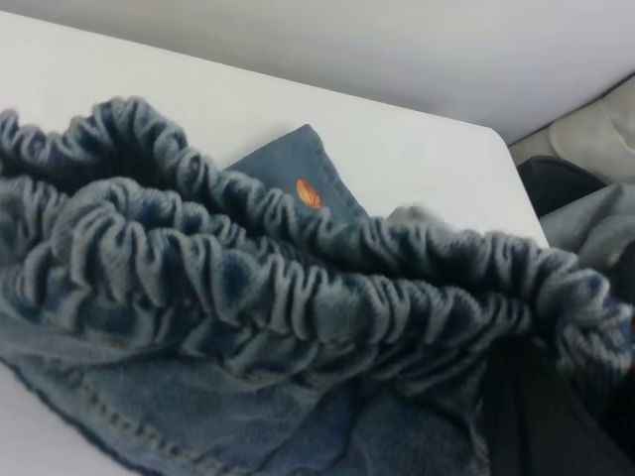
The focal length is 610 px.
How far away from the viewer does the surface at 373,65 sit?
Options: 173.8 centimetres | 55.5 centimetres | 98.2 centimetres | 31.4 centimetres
55.5 centimetres
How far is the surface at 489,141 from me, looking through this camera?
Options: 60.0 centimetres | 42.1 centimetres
60.0 centimetres
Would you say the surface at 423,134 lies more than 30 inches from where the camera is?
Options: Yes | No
No
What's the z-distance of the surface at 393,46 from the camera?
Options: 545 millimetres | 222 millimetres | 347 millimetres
545 millimetres
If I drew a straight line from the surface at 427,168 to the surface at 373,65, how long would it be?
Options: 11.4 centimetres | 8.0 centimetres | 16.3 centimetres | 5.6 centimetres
11.4 centimetres
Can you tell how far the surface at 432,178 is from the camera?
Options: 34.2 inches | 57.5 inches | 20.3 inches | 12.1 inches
20.3 inches
